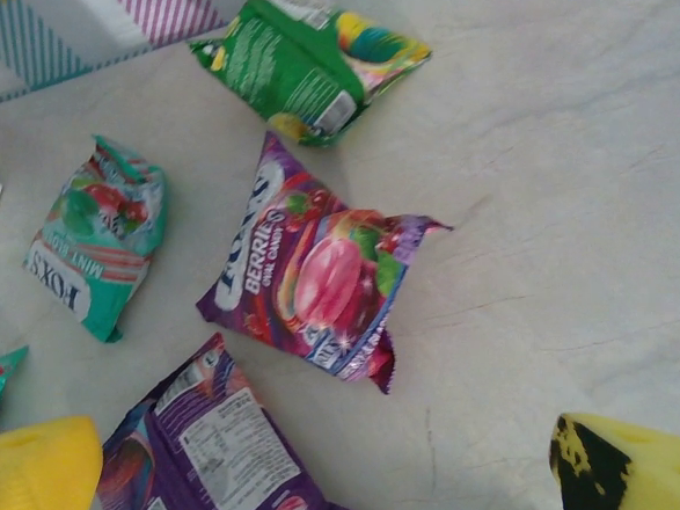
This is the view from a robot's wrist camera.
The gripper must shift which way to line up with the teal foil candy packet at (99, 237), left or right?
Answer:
Left.
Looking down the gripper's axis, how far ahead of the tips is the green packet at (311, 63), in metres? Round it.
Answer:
About 0.28 m.
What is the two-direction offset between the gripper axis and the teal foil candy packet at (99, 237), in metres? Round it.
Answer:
0.16 m left, 0.05 m down.
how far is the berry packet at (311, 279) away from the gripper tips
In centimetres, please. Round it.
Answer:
About 16 cm.
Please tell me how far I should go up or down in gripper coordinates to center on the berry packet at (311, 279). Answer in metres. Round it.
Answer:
0.04 m down.
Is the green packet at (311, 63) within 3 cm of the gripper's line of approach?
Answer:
No.
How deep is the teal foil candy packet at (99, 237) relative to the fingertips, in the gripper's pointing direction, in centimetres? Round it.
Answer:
About 24 cm.
